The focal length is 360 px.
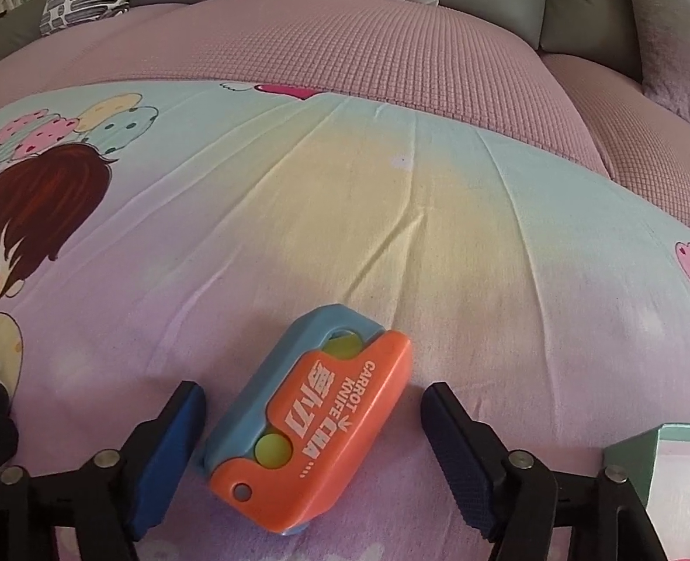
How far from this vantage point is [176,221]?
151 millimetres

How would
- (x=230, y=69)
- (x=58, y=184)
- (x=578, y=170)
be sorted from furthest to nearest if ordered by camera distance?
(x=230, y=69)
(x=578, y=170)
(x=58, y=184)

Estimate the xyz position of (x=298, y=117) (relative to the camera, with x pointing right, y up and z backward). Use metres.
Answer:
(-0.027, 0.101, -0.206)

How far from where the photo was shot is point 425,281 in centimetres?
14.1

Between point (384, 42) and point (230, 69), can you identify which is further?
point (384, 42)

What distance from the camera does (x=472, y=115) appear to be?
0.847ft

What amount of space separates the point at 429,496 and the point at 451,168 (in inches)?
6.23

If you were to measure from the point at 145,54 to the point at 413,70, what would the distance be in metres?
0.32

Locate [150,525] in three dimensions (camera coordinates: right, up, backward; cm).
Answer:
(-4.3, -5.7, -6.0)

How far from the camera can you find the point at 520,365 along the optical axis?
0.403ft

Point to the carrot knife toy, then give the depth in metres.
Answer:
(309,416), 0.092 metres

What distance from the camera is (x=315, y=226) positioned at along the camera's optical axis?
0.503 feet

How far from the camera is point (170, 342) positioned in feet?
0.39

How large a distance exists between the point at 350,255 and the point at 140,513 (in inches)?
4.62

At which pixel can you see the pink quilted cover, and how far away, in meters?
[362,48], 0.308 meters

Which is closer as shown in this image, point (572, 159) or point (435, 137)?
point (435, 137)

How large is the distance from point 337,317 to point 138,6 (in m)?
1.04

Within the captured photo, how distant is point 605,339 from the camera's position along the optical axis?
129 mm

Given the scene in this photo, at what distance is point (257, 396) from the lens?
97mm
